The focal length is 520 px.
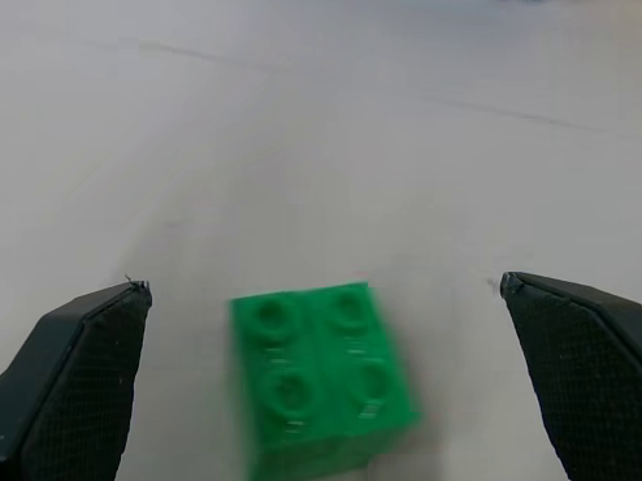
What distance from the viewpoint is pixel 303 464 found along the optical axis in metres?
0.103

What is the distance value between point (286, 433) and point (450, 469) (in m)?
0.048

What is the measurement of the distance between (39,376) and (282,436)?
0.155 feet

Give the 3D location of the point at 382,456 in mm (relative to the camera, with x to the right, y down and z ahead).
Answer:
(14, 51, 119)

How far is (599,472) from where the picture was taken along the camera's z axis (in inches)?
2.86

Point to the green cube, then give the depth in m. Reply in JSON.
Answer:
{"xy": [316, 380], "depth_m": 0.101}

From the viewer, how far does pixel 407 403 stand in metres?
0.102

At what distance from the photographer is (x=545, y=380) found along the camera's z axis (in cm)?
8.9

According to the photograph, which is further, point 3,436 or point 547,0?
point 547,0

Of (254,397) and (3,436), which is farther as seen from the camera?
(254,397)

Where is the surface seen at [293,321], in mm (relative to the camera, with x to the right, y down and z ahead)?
(-6, 17, 108)

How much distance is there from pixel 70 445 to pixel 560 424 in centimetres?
7.3

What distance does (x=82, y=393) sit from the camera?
66 mm

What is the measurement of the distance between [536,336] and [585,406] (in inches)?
0.70

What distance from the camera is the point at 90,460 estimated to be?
0.221ft

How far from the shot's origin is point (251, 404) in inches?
3.80

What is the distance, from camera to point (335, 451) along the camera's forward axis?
0.333 ft
